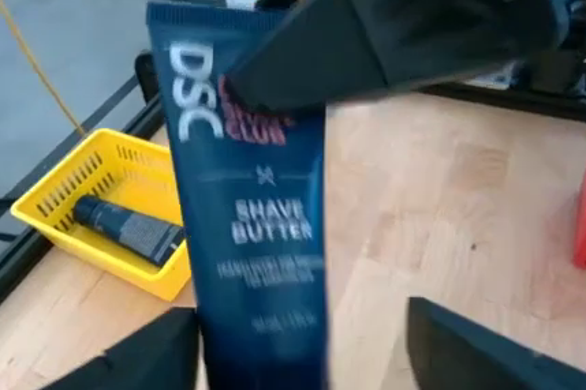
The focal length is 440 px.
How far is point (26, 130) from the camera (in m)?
1.90
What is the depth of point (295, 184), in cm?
10.2
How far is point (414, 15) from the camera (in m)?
0.10
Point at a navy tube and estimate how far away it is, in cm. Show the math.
Position in the image: (246, 156)
Edges: (187, 230), (321, 209)
Size in the image = √((321 − 187)² + (230 − 209)²) = 136 px
Physical size ≈ 3.2 cm
Depth = focal length × physical size / size in the image = 440 × 3.2 / 136 = 10.4 cm
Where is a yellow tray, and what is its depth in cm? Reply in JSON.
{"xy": [115, 168], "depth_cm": 41.9}
